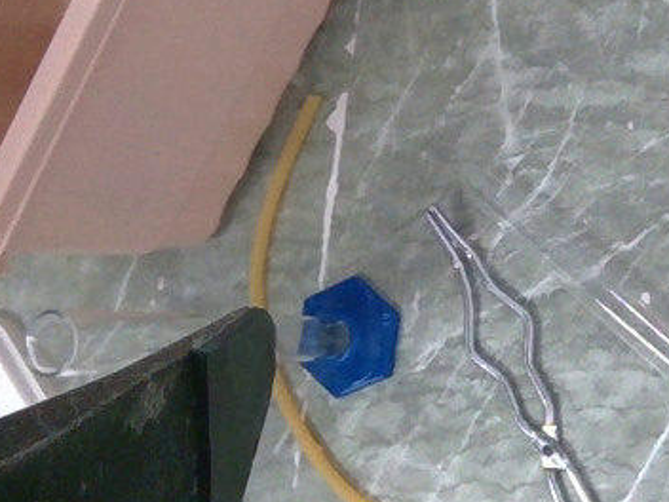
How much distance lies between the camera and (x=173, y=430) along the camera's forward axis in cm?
11.7

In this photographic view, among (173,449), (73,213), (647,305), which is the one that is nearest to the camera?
(173,449)

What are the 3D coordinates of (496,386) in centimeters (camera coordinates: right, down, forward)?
(7.3, 6.1, 36.4)

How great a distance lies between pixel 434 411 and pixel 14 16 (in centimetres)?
32.5

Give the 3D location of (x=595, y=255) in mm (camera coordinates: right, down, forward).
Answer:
(112, 2, 343)

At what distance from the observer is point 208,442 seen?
127mm

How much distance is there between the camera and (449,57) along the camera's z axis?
0.39 meters

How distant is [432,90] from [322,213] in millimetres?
83

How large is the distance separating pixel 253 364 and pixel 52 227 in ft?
0.75

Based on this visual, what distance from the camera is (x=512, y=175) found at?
368 mm

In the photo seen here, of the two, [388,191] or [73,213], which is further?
[388,191]

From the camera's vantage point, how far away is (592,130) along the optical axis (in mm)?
349

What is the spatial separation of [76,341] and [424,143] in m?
0.23

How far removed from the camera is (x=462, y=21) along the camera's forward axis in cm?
38.8

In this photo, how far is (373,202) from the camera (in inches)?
16.00

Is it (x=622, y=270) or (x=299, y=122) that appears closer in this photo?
(x=622, y=270)

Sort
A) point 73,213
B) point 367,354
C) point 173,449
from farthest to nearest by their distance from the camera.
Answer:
point 367,354 → point 73,213 → point 173,449

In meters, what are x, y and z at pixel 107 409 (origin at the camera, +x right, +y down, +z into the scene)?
(-0.025, 0.018, 0.104)

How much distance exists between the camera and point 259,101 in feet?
1.37

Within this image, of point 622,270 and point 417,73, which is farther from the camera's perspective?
point 417,73

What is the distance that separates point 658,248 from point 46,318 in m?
0.35

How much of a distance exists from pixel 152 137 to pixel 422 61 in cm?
12.7

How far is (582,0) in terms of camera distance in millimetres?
356
